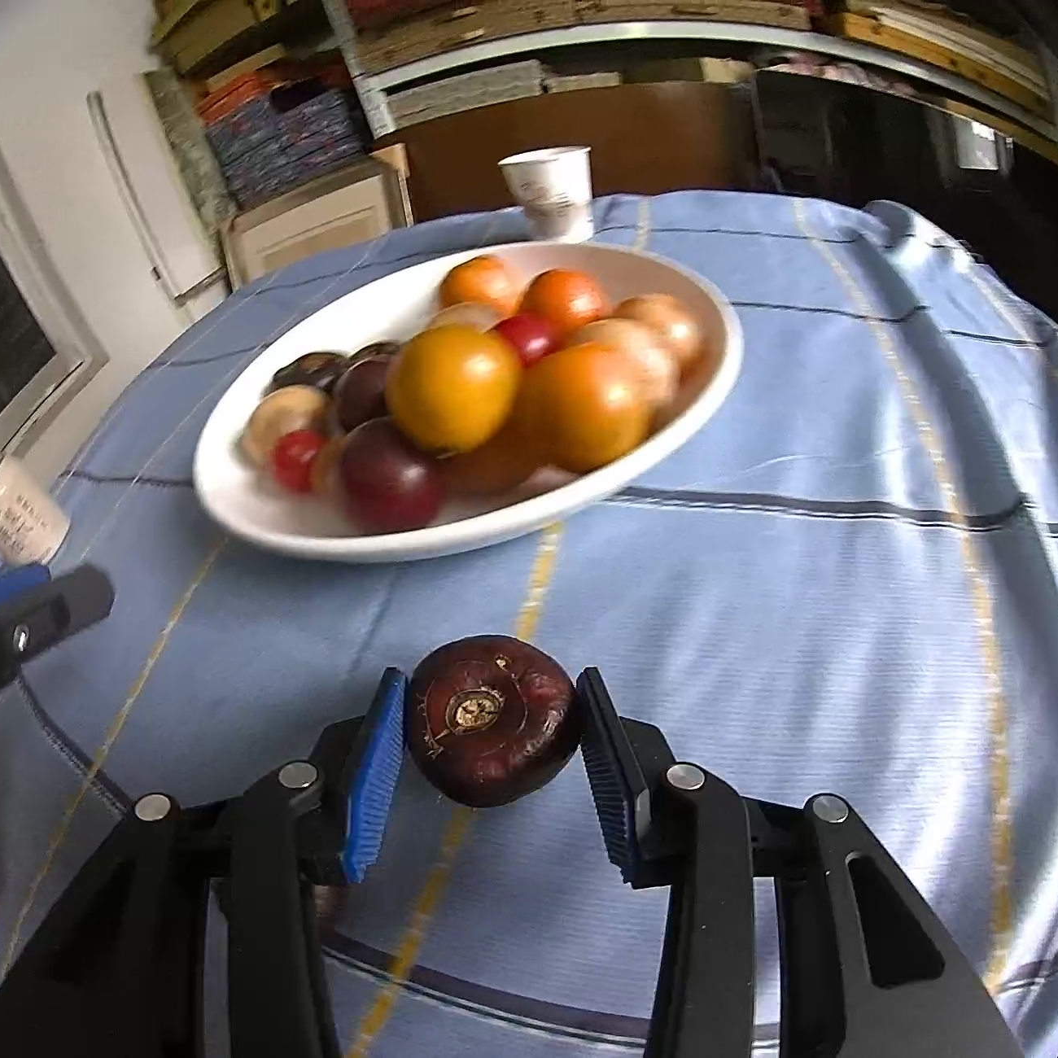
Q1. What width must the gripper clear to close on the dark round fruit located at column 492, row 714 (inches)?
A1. Just about 1.6 inches.

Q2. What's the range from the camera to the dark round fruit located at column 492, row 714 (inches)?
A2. Somewhere near 4.3 inches.

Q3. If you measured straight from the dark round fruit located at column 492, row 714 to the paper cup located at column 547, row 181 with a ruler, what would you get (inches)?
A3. Approximately 15.7 inches.

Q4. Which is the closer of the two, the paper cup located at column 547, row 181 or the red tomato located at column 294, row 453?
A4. It's the red tomato.

